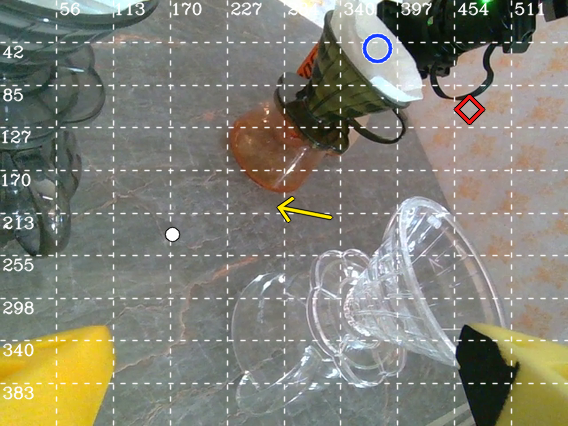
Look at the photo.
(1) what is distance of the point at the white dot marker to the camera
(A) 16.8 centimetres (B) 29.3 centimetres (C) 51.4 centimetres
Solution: B
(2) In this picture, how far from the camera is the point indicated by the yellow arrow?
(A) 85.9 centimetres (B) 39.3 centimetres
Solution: B
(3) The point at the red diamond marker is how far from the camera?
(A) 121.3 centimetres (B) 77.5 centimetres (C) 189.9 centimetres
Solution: B
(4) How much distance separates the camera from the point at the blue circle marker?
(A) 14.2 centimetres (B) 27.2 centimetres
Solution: B
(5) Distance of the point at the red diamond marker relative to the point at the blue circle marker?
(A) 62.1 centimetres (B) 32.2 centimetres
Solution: A
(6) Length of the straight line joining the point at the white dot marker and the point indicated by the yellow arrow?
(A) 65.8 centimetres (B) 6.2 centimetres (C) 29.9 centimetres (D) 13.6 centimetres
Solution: D
